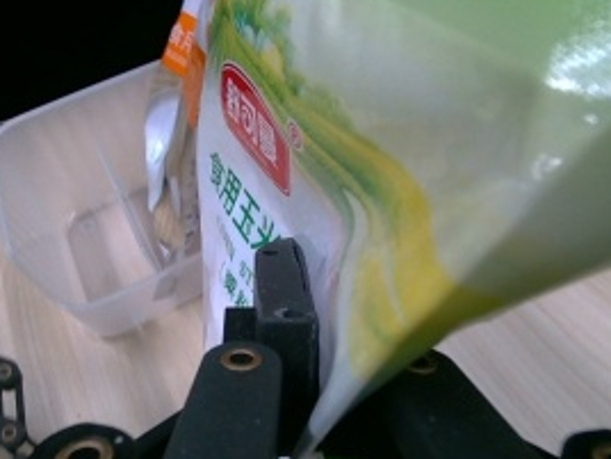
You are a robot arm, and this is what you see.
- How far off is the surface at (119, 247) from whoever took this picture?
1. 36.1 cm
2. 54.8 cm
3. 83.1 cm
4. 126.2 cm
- 1
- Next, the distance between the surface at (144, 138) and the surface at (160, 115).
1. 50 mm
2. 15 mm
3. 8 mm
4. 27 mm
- 1
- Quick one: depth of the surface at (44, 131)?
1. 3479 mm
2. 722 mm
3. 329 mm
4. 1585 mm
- 3
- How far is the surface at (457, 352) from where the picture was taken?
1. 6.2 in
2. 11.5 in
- 2
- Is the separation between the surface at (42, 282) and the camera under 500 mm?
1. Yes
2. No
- 1
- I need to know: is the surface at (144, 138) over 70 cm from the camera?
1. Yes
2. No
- 2
